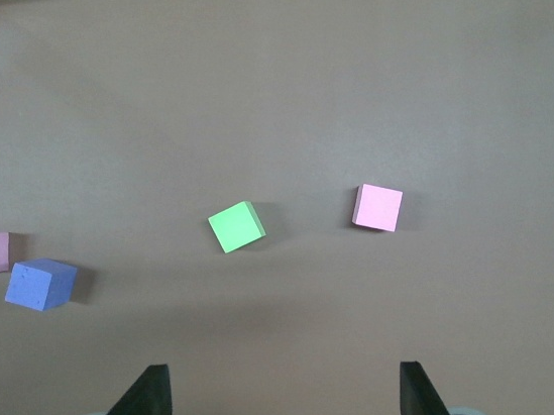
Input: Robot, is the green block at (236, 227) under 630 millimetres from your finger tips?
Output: yes
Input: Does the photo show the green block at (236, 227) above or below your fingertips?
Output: above
